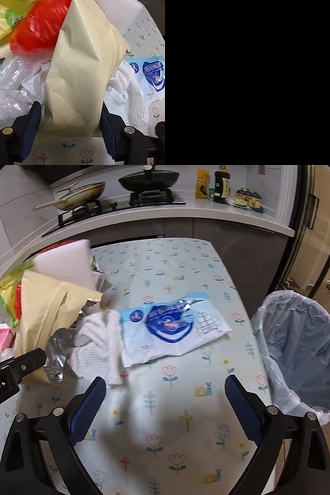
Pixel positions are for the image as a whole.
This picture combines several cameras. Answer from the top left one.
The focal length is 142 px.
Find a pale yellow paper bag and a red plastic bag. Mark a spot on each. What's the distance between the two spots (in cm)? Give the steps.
Pale yellow paper bag: pixel (83, 59), depth ≈ 10.5 cm
Red plastic bag: pixel (44, 20), depth ≈ 12.4 cm
Gap across the image ≈ 5.0 cm
Depth gap = 12.4 − 10.5 = 1.9 cm
Straight-line distance = √(gap across the image² + depth gap²) = √(5.0² + 1.9²) = 5.3 cm
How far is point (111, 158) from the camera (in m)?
0.148
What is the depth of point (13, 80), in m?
0.137
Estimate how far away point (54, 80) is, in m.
0.110
